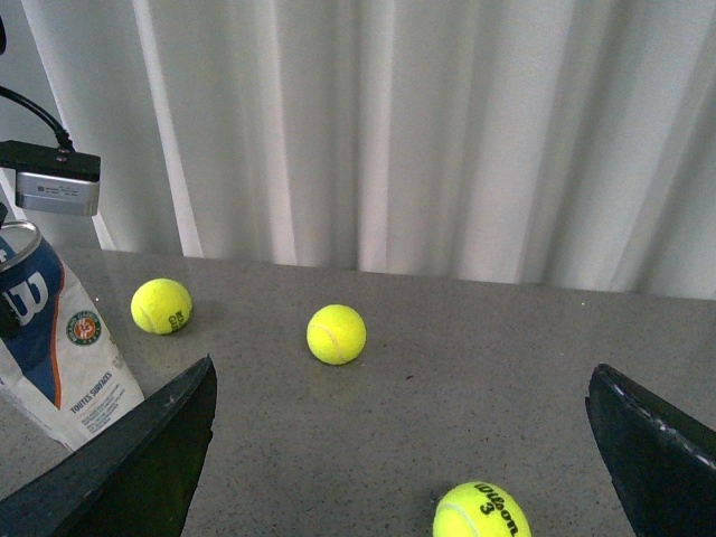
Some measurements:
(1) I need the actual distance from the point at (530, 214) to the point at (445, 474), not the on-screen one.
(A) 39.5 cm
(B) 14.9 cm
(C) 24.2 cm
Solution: A
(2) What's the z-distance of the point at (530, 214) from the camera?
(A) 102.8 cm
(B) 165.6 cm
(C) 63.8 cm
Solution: C
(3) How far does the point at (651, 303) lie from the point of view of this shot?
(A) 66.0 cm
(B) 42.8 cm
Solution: A
